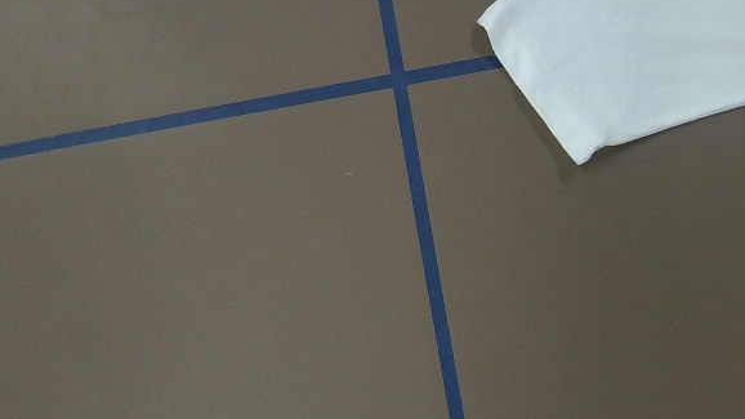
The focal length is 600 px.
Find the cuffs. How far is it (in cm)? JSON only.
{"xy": [547, 97], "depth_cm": 41.9}
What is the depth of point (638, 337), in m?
0.41
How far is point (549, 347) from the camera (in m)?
0.41
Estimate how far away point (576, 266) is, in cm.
41.5
